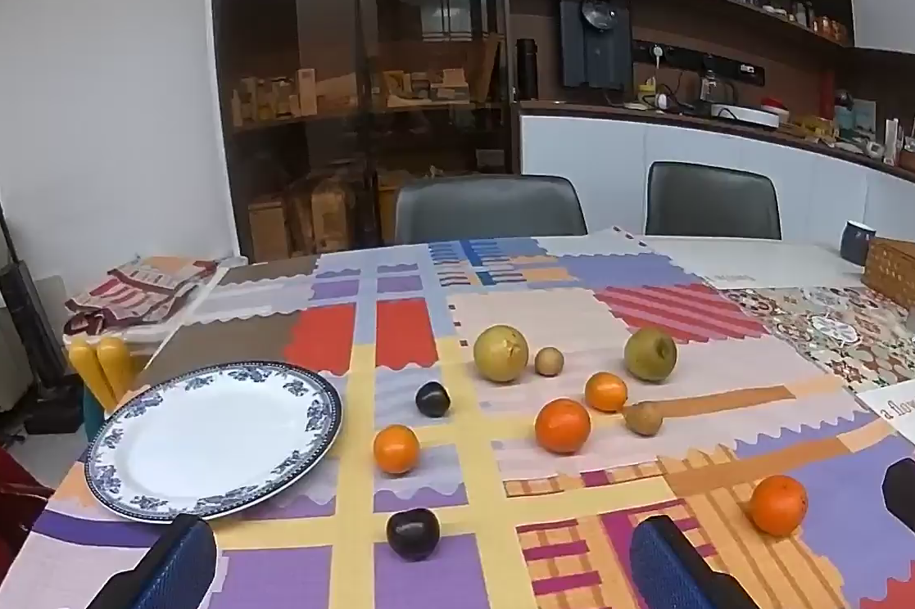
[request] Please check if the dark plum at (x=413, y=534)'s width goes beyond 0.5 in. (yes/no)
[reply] yes
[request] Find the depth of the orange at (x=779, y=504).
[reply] About 9.5 in.
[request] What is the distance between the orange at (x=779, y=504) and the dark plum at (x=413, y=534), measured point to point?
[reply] That's roughly 8.7 in.
